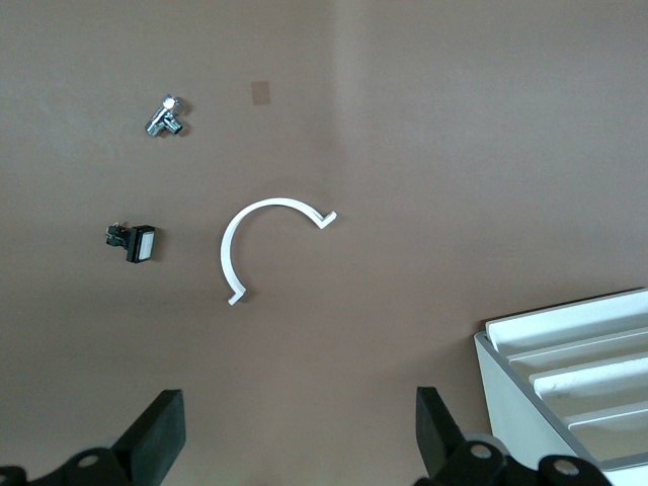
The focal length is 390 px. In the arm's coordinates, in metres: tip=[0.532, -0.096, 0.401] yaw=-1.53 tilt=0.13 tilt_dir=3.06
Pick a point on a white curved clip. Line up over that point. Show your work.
White curved clip: at (320, 220)
Spot straight below the gripper: (324, 229)
Offset right in the picture: about -0.005 m
Offset up in the picture: about 0.015 m
Picture right, in the arm's axes = (cos(yaw), sin(yaw)) = (cos(-1.53), sin(-1.53)) = (0.041, -0.999)
Picture up, in the arm's axes = (-sin(yaw), cos(yaw)) = (0.999, 0.041)
Move = offset right * picture right + offset up * picture up = -0.005 * (0.041, -0.999) + 0.015 * (0.999, 0.041) = (0.015, 0.006) m
Target = tip + move = (0.532, -0.096) + (0.015, 0.006) = (0.547, -0.090) m
Length of the move = sqrt(0.015^2 + 0.006^2) = 0.016 m
Lined up already (within 0.02 m)? 0.016 < 0.02, so yes
